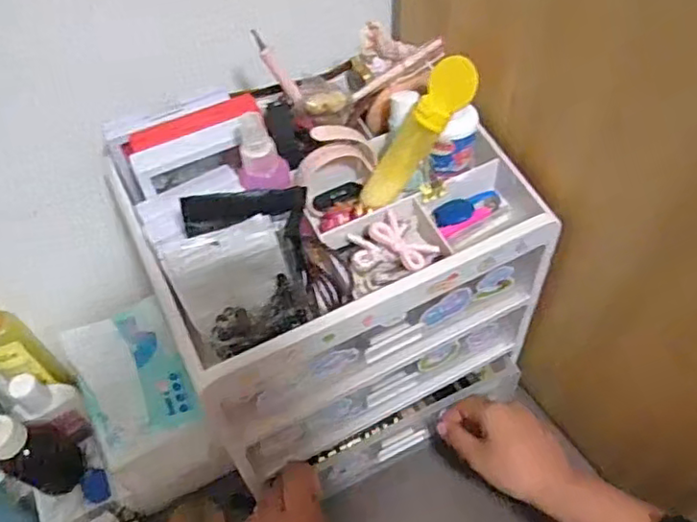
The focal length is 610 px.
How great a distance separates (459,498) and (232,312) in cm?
31.9

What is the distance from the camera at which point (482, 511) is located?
1.821 feet

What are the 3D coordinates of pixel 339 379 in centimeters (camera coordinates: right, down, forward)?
(-0.7, 9.0, 46.2)

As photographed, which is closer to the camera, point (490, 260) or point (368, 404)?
point (490, 260)

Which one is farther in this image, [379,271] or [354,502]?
[354,502]

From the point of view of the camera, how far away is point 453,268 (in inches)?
16.16

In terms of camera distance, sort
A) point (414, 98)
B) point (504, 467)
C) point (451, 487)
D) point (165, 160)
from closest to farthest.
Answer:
point (165, 160) → point (414, 98) → point (504, 467) → point (451, 487)

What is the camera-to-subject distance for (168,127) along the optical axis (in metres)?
0.416

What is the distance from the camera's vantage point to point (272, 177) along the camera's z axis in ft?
1.336

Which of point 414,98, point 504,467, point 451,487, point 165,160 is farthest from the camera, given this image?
point 451,487

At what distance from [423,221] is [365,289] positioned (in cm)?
6.7

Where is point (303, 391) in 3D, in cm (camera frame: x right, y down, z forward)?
(-3.3, 9.6, 44.7)

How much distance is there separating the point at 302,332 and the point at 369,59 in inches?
8.84

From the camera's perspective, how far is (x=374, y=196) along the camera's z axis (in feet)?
1.485

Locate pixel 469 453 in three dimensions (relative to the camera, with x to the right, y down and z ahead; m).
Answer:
(0.101, 0.161, 0.511)

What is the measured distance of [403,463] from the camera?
23.16 inches

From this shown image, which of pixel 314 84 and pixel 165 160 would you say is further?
pixel 314 84

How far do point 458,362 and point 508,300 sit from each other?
0.268 ft

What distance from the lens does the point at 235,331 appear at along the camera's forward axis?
379mm

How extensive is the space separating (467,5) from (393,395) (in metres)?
0.316

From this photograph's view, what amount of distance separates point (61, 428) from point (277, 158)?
1.145ft

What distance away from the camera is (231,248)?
363 millimetres

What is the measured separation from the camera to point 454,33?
0.467 metres
